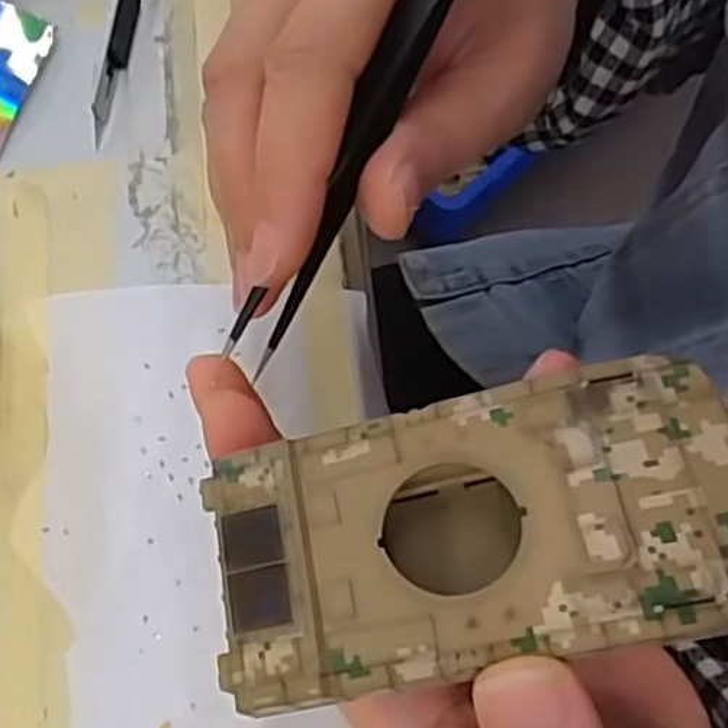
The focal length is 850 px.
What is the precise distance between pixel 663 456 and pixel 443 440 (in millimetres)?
38

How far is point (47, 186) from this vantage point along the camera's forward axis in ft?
0.966

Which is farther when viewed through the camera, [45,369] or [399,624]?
[45,369]

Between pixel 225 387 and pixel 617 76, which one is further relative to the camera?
pixel 617 76

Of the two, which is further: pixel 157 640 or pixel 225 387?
pixel 157 640

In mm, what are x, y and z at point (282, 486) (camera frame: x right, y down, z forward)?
(-17, 24, 163)

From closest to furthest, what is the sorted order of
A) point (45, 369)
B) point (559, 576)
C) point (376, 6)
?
point (559, 576)
point (376, 6)
point (45, 369)

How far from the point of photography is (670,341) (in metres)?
0.315

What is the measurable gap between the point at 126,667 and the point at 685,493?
0.168 meters

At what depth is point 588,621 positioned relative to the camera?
0.142 metres

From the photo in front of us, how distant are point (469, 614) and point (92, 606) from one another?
14.4 cm

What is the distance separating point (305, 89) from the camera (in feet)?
0.550

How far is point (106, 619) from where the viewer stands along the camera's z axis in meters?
0.244

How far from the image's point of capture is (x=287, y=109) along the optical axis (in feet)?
0.555

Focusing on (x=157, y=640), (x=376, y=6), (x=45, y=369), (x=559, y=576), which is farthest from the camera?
(x=45, y=369)

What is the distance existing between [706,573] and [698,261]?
0.176 metres

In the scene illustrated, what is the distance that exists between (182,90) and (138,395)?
119 mm

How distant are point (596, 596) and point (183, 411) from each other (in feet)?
0.531

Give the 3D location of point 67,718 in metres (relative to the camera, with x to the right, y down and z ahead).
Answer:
(-0.087, 0.104, 0.233)

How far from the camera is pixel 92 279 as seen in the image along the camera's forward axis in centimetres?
28.5

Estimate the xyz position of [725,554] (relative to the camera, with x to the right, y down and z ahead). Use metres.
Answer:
(0.058, 0.032, 0.145)

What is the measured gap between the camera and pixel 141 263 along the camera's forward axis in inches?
11.34

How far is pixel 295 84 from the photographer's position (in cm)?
16.9
